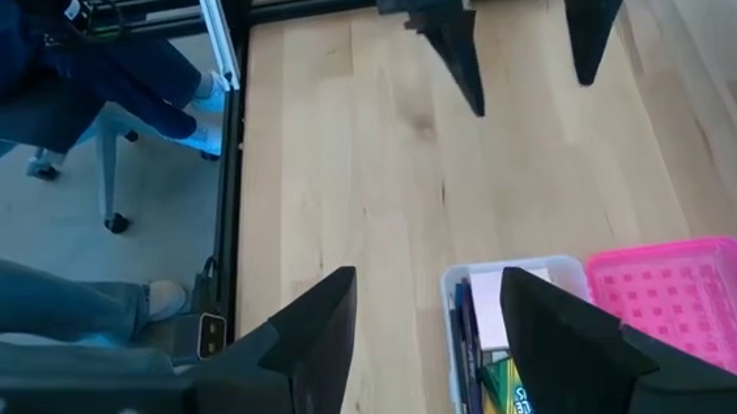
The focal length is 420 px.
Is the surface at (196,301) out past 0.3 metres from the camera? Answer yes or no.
yes
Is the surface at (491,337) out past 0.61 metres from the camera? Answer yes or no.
no
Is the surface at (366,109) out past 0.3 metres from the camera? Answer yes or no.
yes
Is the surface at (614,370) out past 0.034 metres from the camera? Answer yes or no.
yes
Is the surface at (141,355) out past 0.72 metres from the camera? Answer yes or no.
yes
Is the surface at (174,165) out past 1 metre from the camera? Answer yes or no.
yes
